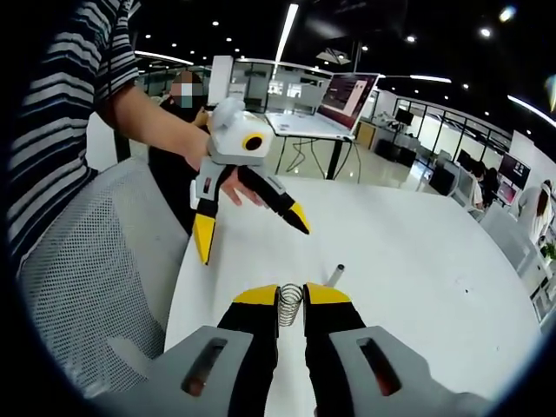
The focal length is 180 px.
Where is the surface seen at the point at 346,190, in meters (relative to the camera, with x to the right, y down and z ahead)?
(0.192, -0.048, 0.559)

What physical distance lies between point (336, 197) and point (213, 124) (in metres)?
0.392

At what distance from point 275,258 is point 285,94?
212.11 inches

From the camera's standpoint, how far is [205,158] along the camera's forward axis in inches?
8.67

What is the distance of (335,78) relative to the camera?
2.177 ft

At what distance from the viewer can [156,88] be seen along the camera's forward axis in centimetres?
351.9

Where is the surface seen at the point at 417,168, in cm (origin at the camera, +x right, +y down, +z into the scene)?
(367.0, -105.0, 408.9)

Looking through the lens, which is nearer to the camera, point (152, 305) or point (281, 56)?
point (152, 305)

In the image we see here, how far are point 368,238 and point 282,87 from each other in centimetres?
536.9

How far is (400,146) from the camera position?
4040mm

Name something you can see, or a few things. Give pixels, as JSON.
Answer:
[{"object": "spring", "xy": [291, 304]}, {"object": "mesh chair", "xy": [96, 261]}]

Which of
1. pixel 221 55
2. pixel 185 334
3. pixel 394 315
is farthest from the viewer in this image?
pixel 221 55

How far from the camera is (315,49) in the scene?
375.0 centimetres

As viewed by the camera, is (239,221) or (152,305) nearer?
(152,305)

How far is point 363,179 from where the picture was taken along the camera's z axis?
2.814m

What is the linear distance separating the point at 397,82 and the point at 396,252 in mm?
6279

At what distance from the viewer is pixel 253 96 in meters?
4.584

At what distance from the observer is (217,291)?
0.743 feet
